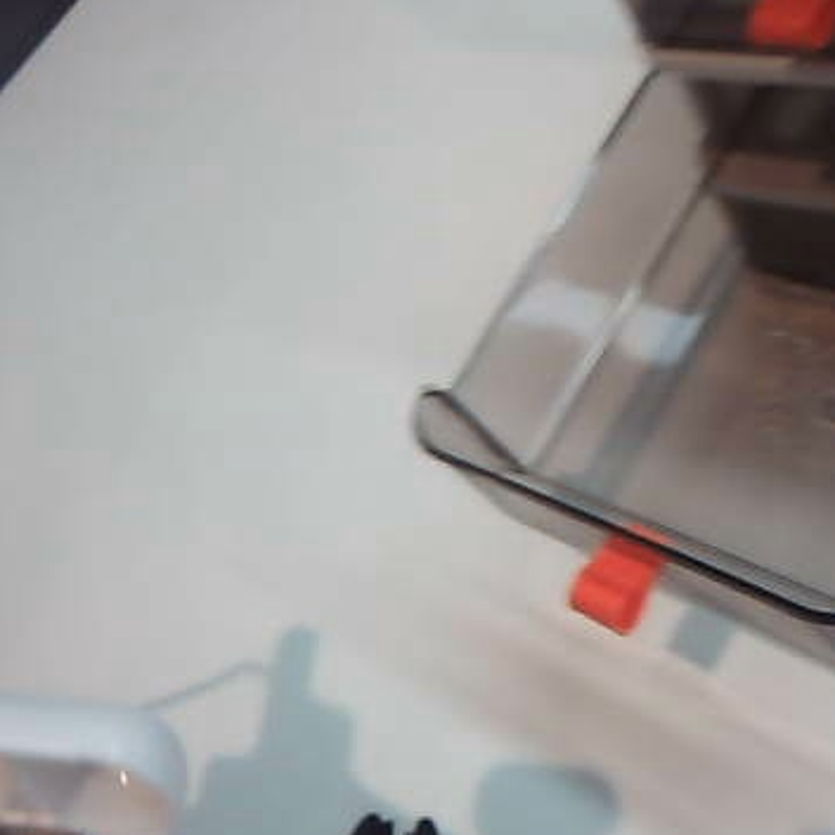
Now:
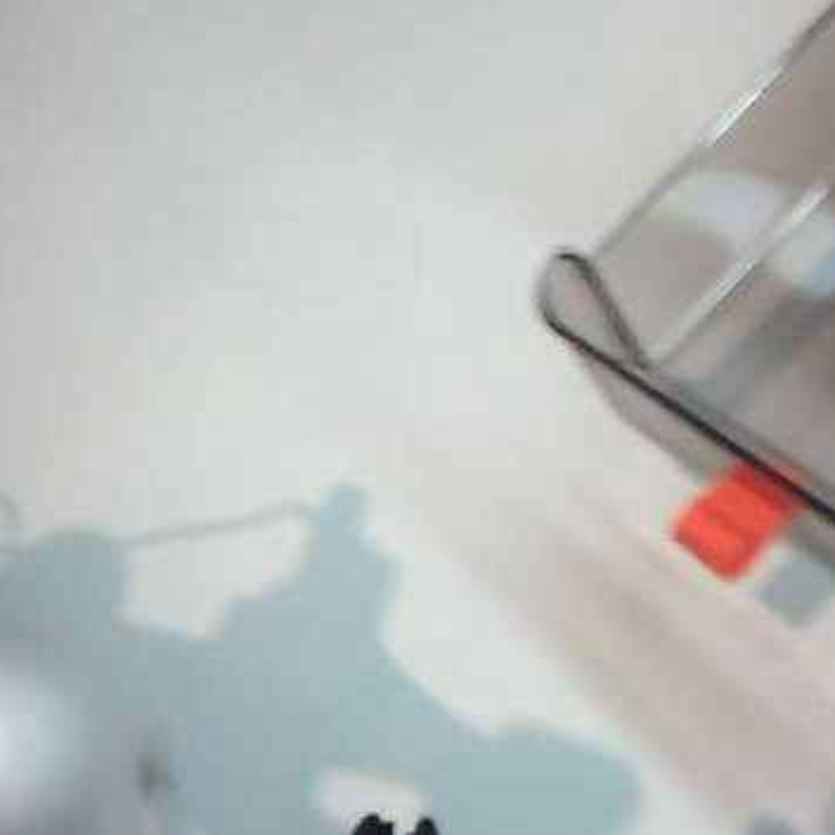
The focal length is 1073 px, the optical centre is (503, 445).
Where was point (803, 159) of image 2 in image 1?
[610, 277]
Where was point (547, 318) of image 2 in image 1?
[428, 448]
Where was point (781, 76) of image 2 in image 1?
[577, 221]
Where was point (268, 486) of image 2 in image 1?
[218, 652]
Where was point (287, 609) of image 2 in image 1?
[257, 759]
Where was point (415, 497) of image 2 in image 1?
[354, 631]
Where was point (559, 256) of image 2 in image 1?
[425, 394]
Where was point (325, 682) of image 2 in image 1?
[305, 817]
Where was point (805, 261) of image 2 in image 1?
[641, 355]
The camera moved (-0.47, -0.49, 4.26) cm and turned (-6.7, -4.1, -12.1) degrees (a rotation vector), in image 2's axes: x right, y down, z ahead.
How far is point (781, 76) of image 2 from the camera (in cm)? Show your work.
Same point in image 1: (577, 221)
Lens distortion: small
With the camera's turn undone = (577, 221) rotated by (6.7, 4.1, 12.1) degrees = (719, 114)
Shift in x = 719 - 781 = -62 px
Pixels from centre = 719 - 503 = 216 px
Depth = (focal length · move right - pixels from centre · move ahead) / shift = (1073 · (-0.47) - 216 · 4.26) / (-62) = (-504.31 - 920.16) / (-62) = -1424.47 / (-62) = 23.0 cm
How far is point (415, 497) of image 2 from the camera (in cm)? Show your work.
Same point in image 1: (354, 631)
Lens distortion: small
With the camera's turn undone = (354, 631) rotated by (6.7, 4.1, 12.1) degrees = (411, 477)
Shift in y = 477 - 497 = -20 px
Pixels from centre = 477 - 445 = 32 px
Depth = (focal length · move down - pixels from centre · move ahead) / shift = (1073 · (-0.49) - 32 · 4.26) / (-20) = (-525.77 - 136.32) / (-20) = -662.09 / (-20) = 33.1 cm
